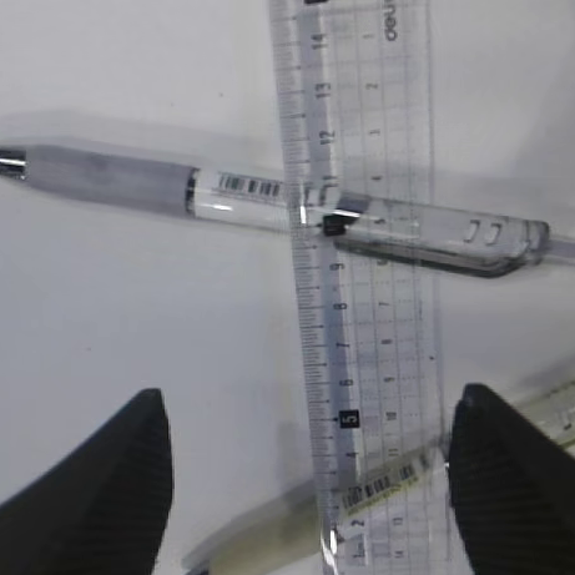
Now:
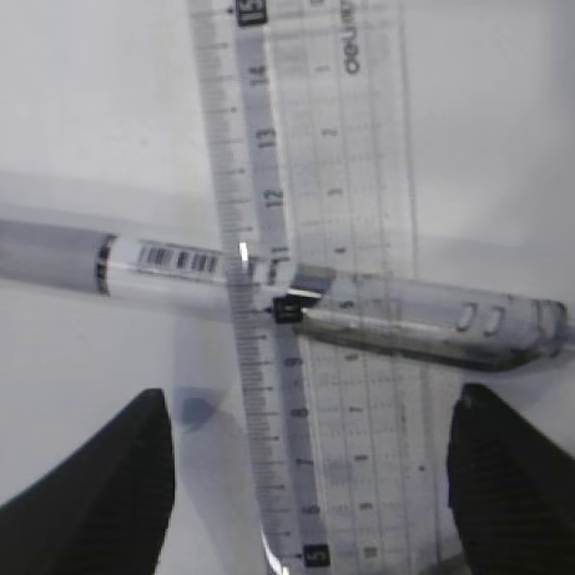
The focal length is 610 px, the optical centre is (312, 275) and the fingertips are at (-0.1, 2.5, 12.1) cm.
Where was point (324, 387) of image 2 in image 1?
[359, 286]
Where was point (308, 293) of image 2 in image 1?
[350, 213]
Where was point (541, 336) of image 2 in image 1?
[529, 246]
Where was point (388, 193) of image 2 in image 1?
[414, 134]
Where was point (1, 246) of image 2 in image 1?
[107, 177]
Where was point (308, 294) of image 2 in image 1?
[350, 214]
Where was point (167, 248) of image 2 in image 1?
[240, 178]
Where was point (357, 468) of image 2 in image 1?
[383, 349]
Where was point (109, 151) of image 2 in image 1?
[195, 100]
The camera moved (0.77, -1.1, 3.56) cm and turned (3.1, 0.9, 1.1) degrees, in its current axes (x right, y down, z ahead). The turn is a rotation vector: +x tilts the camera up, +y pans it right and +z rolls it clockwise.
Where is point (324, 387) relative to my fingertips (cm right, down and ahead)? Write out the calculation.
Match in image 1: (359, 286)
Lens distortion: small
With the camera's turn undone = (359, 286) rotated by (-3.1, -0.9, -1.1) degrees = (350, 318)
Disparity in y = 318 − 387 = -69 px
Pixels from centre = 318 − 275 = 43 px
Depth = (focal length × move down − pixels from centre × move ahead) ÷ disparity = (610 × (-1.1) − 43 × 3.56) ÷ (-69) = (-671 − 153.08) ÷ (-69) = -824.08 ÷ (-69) = 11.9 cm
Right of the camera = (x − centre x) × depth ÷ focal length = (324 − 312) × 11.9 ÷ 610 = 0.2 cm
Down from the camera = (y − centre y) × depth ÷ focal length = (387 − 275) × 11.9 ÷ 610 = 2.2 cm
Offset = (right, down, depth) − fingertips = (0.2, 2.2, 11.9) − (-0.1, 2.5, 12.1) = (0.3, -0.3, -0.2) cm
Between the fingers? yes
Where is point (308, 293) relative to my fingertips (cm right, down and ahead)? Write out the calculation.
Match in image 1: (350, 213)
Lens distortion: small
With the camera's turn undone = (350, 213) rotated by (-3.1, -0.9, -1.1) degrees = (339, 246)
Disparity in y = 246 − 293 = -47 px
Pixels from centre = 246 − 275 = -29 px
Depth = (focal length × move down − pixels from centre × move ahead) ÷ disparity = (610 × (-1.1) − (-29) × 3.56) ÷ (-47) = (-671 − (-103.24)) ÷ (-47) = -567.76 ÷ (-47) = 12.1 cm
Right of the camera = (x − centre x) × depth ÷ focal length = (308 − 312) × 12.1 ÷ 610 = -0.1 cm
Down from the camera = (y − centre y) × depth ÷ focal length = (293 − 275) × 12.1 ÷ 610 = 0.4 cm
Offset = (right, down, depth) − fingertips = (-0.1, 0.4, 12.1) − (-0.1, 2.5, 12.1) = (0.0, -2.1, 0.0) cm
Between the fingers? no
